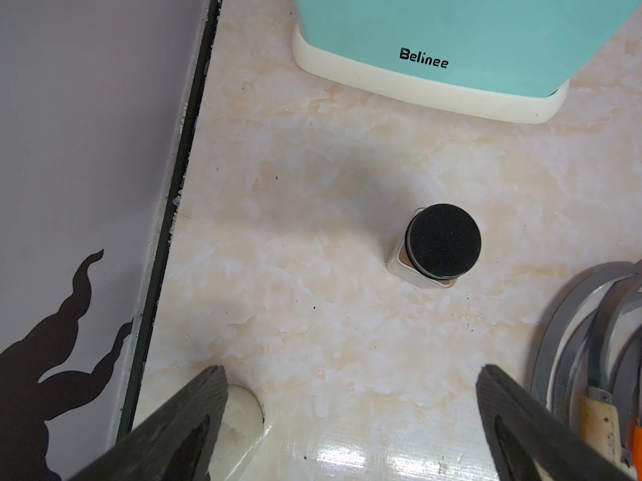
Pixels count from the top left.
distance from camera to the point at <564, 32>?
Roughly 164 mm from the viewpoint.
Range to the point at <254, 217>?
I'd estimate 279 mm.
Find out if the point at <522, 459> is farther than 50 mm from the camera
Yep
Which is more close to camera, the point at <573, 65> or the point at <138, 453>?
The point at <138, 453> sits closer.
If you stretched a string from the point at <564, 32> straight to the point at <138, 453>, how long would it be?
roughly 294 mm
